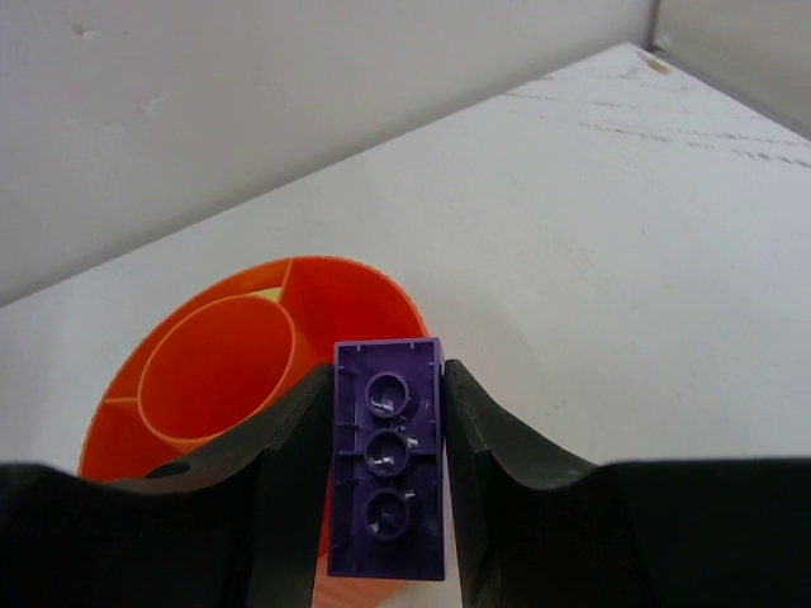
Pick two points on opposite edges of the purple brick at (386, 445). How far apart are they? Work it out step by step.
Actual size ≈ 6.2 cm
Edge pixels: (386, 341), (386, 576)
Size in pixels = 576 − 341 = 235 px
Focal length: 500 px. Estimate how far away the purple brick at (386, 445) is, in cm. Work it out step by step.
Distance from the camera = focal length × actual size ÷ size in pixels = 500 × 6.2 ÷ 235 = 13.2 cm
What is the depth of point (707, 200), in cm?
31.6
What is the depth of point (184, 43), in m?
0.374
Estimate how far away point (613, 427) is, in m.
0.244
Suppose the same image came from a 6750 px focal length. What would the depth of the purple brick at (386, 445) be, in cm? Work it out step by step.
Distance from the camera = focal length × actual size ÷ size in pixels = 6750 × 6.2 ÷ 235 = 178.1 cm
